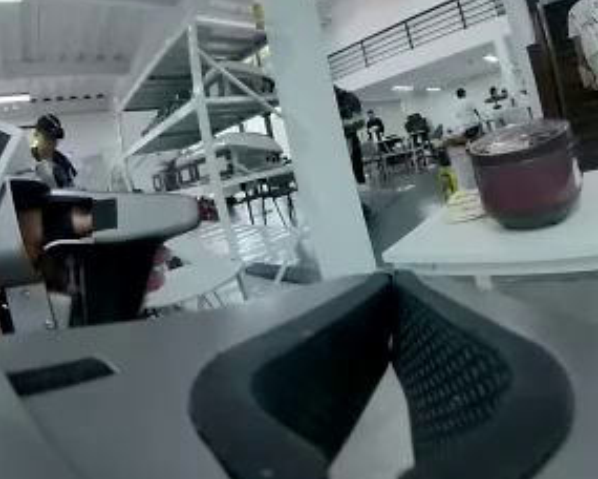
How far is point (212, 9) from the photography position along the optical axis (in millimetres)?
6151

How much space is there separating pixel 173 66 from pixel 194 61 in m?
0.694

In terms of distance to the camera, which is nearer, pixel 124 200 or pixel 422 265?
pixel 124 200

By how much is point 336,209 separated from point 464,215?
97.4 centimetres

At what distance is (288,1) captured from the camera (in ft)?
4.883

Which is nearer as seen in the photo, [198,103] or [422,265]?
[422,265]

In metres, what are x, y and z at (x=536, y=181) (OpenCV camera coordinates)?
(0.493, -0.090, 0.547)

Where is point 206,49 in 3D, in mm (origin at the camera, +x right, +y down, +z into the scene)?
(-654, -1134, 1816)

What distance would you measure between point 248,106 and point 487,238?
1.573m

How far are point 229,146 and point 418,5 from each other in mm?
7280

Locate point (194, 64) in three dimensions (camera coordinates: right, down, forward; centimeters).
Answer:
(-57.0, -81.6, 145.1)

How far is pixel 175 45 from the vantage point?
164.4 cm

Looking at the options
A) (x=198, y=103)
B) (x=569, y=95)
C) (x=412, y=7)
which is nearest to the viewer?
(x=198, y=103)

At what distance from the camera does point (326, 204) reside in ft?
5.795

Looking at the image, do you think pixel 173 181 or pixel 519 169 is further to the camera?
pixel 173 181

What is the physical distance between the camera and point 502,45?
477.6 cm

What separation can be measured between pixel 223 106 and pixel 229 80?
14.5cm

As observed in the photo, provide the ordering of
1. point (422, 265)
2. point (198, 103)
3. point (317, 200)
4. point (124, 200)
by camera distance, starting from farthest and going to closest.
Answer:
point (317, 200)
point (198, 103)
point (422, 265)
point (124, 200)

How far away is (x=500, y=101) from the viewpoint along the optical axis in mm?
4964

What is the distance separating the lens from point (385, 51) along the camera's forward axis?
273.91 inches

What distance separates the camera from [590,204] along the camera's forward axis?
0.604 meters

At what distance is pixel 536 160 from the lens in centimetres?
52.6
